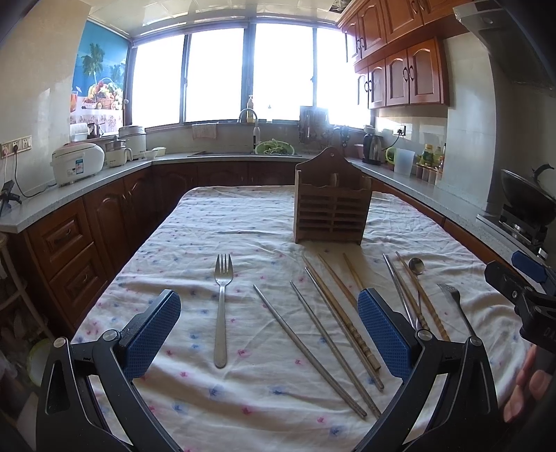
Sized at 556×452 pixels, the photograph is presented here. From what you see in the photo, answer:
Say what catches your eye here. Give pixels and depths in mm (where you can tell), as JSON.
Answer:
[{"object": "spoon", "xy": [416, 266], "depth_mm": 314}, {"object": "cloth-covered table", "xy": [209, 229], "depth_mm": 448}, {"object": "slatted wooden utensil holder", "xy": [332, 212], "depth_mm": 387}, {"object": "stove", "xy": [520, 228]}, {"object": "rice cooker", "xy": [78, 162]}, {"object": "steel fork", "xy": [221, 306], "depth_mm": 251}]

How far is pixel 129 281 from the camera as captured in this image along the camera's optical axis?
0.895 feet

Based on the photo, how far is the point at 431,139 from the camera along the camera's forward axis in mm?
1066

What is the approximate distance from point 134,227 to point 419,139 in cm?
209.1

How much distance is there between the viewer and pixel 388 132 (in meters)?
1.639

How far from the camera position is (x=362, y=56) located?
1175mm

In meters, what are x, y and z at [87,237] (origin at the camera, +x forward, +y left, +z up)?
(0.733, 0.835, -0.046)

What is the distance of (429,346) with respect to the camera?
5.0cm

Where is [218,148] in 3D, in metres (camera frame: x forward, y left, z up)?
(1.806, 0.437, 0.710)

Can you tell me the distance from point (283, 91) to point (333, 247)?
1931 millimetres

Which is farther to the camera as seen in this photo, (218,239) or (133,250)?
(133,250)

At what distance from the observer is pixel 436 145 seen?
3.348 ft

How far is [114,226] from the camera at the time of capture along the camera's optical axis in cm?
96.3

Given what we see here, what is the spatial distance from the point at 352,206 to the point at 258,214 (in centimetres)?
24.4

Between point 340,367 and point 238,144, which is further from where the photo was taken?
point 238,144

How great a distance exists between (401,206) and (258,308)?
0.642 meters

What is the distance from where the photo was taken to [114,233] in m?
0.964

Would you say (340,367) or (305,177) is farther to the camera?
(305,177)
